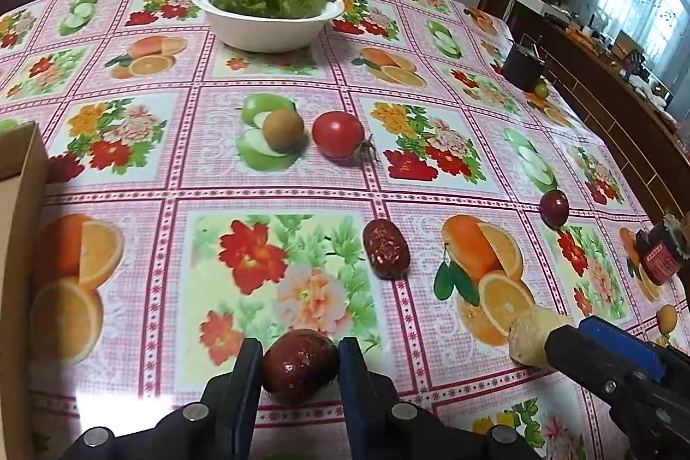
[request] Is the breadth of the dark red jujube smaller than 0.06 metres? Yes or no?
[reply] yes
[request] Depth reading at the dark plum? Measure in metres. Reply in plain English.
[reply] The camera is 0.199 metres from the dark plum.
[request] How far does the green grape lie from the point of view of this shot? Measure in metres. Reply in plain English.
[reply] Close to 0.341 metres.
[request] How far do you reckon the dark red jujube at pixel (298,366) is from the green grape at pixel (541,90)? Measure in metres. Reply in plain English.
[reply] That's roughly 0.503 metres.
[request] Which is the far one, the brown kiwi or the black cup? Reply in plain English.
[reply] The black cup.
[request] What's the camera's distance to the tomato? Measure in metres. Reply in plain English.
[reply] Maybe 0.192 metres.
